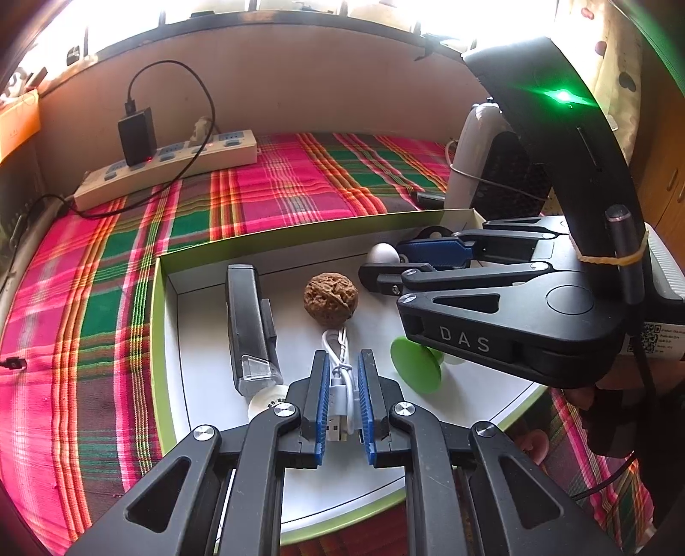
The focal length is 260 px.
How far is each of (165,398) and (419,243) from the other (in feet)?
0.552

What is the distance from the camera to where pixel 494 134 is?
160mm

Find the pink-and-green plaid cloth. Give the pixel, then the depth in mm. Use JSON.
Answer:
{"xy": [274, 188], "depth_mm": 244}

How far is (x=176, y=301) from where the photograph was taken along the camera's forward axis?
0.139 meters

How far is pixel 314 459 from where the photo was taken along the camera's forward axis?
0.217ft

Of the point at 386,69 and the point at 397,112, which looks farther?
the point at 397,112

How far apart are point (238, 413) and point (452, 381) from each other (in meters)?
0.118

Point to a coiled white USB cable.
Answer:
(341, 377)

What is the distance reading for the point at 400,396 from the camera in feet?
0.292

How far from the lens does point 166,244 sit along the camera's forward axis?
0.174 meters

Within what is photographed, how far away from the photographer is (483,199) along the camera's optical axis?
0.202 metres

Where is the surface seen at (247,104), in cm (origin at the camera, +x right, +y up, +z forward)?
(-14.3, 28.1, 30.6)

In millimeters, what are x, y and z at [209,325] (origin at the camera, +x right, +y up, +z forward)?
(-76, -20, 137)

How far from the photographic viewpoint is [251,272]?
0.133 metres

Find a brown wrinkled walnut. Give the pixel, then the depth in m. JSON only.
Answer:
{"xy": [331, 300], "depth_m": 0.136}

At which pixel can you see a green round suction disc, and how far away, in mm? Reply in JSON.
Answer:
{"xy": [416, 364], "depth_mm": 120}

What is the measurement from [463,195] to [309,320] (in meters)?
0.173

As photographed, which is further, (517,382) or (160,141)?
(160,141)

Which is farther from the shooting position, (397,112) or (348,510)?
(397,112)

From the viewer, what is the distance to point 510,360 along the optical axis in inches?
2.63

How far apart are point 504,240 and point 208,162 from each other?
0.300m
